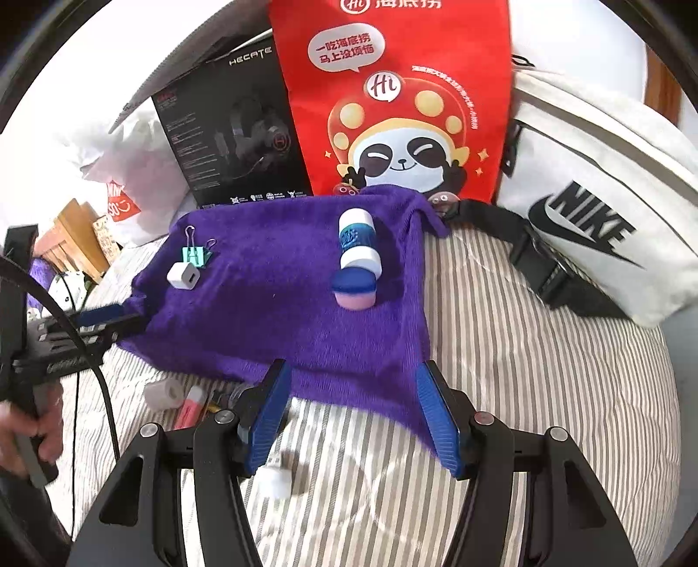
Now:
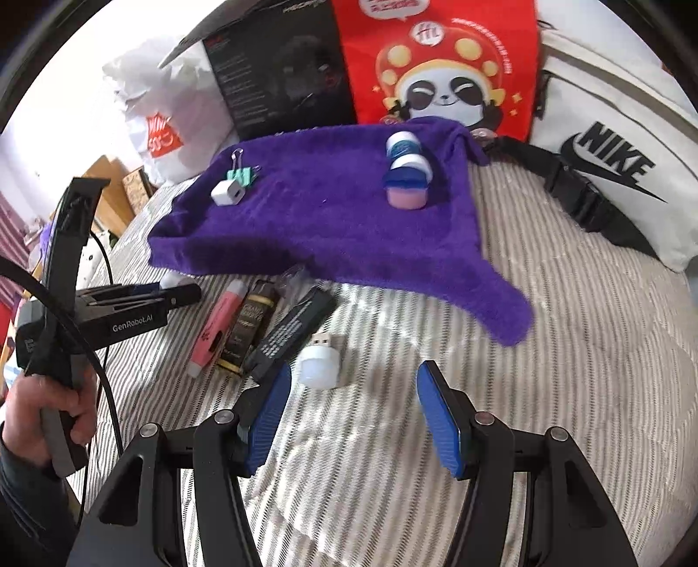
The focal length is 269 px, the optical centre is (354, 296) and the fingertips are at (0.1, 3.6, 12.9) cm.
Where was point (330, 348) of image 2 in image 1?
[282, 468]
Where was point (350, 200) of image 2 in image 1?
[301, 292]
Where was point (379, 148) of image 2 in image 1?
[331, 224]
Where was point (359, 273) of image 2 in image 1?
[305, 395]
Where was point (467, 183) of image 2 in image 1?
[421, 271]
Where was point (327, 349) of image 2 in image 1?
[280, 469]
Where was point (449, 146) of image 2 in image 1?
[405, 222]
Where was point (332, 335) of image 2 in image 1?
[284, 452]
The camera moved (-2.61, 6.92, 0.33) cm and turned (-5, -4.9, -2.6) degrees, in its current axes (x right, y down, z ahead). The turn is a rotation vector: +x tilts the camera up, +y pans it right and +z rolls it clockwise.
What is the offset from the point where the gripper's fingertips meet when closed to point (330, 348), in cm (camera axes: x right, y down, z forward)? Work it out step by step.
Same point in image 1: (282, 468)
Lens distortion: too large to triangulate
Estimated depth: about 15.5 cm
Right of the camera = (x - centre x) * depth / focal length = (330 - 354) * 15.5 / 269 = -1.4 cm
Down from the camera = (y - centre y) * depth / focal length = (348 - 296) * 15.5 / 269 = 3.0 cm
Offset = (right, down, depth) - fingertips = (-1.4, 3.0, 15.5) - (0.1, 3.6, 12.9) = (-1.5, -0.6, 2.6) cm
Between the fingers? no
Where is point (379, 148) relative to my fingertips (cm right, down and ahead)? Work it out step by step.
Same point in image 1: (331, 224)
Lens distortion: too large to triangulate
Estimated depth: about 28.7 cm
Right of the camera: about 3.0 cm
Down from the camera: about -17.8 cm
Offset = (right, down, depth) - fingertips = (3.0, -17.8, 28.7) - (0.1, 3.6, 12.9) = (2.9, -21.4, 15.8) cm
Between the fingers? no
